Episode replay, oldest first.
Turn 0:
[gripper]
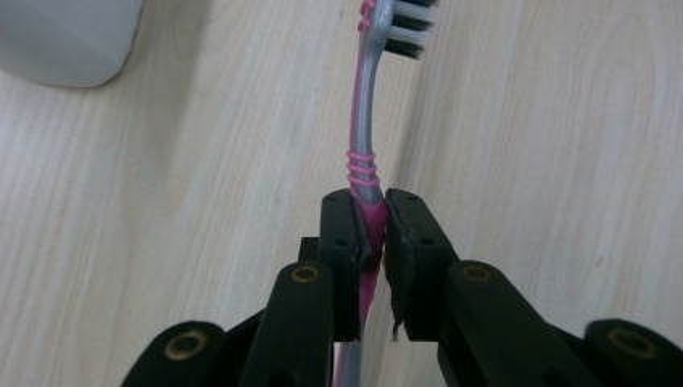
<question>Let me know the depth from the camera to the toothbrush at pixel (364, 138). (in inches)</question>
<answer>3.6 inches</answer>
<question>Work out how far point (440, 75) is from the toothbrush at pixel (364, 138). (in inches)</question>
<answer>3.4 inches</answer>
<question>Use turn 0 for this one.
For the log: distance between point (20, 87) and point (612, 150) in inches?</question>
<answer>10.9 inches</answer>
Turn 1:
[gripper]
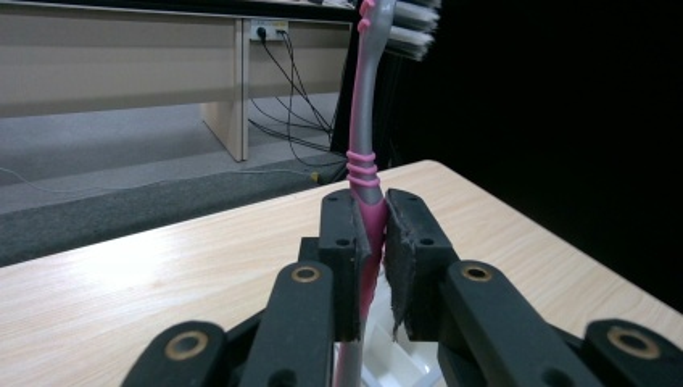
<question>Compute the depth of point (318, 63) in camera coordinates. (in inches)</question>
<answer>67.5 inches</answer>
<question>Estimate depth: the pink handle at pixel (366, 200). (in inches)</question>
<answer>3.9 inches</answer>
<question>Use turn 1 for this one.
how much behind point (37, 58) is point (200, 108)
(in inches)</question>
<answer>39.5 inches</answer>
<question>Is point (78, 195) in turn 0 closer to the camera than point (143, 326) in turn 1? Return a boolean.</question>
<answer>true</answer>
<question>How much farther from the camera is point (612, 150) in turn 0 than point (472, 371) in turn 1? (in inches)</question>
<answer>3.2 inches</answer>
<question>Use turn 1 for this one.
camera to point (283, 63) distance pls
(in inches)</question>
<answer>63.6 inches</answer>
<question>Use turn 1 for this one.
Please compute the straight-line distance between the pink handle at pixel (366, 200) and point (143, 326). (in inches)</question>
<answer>11.5 inches</answer>
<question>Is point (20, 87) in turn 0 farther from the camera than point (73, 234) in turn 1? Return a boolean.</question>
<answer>false</answer>
